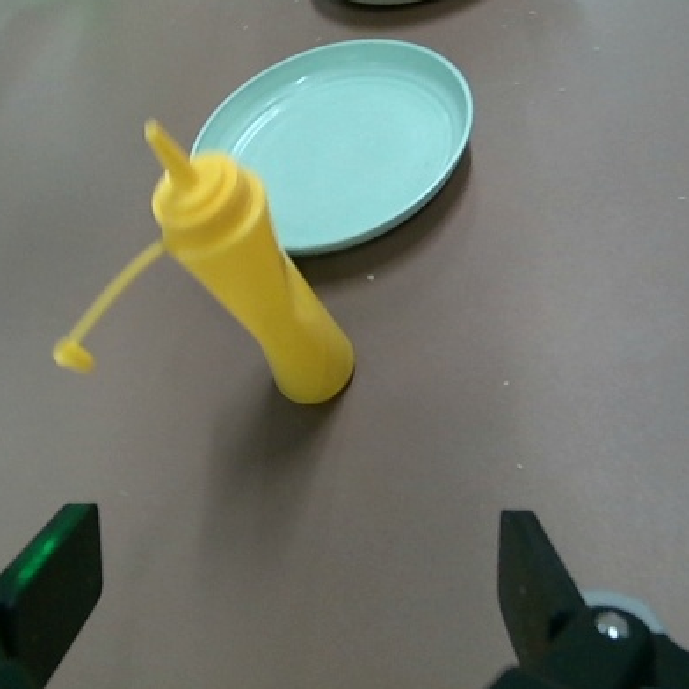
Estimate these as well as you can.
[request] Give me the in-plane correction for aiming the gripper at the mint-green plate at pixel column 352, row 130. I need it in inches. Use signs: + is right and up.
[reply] (0.6, 4.9)
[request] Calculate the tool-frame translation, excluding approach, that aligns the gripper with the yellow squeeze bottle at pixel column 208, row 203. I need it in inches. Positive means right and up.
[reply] (-1.6, 3.0)
